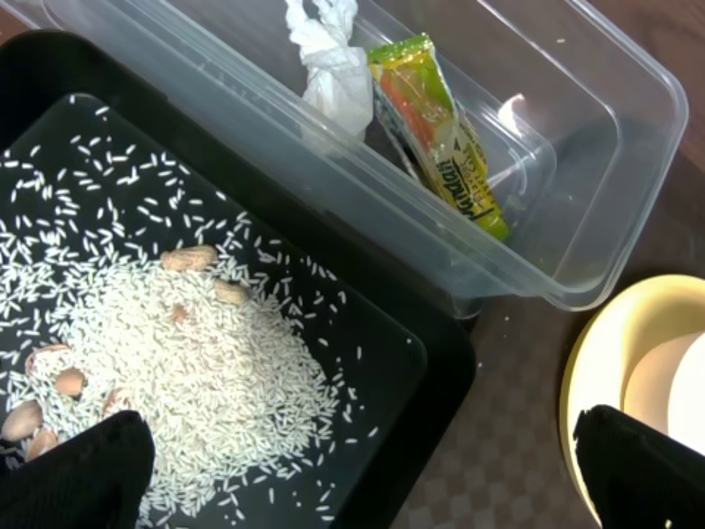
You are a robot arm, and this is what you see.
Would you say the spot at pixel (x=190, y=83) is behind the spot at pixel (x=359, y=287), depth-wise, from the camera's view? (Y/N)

N

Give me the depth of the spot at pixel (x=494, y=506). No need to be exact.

approx. 27 centimeters

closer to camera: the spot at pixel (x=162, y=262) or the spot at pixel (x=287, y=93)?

the spot at pixel (x=287, y=93)

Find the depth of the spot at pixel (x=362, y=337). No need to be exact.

approx. 27 centimeters

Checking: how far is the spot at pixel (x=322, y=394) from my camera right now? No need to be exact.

approx. 26 centimeters

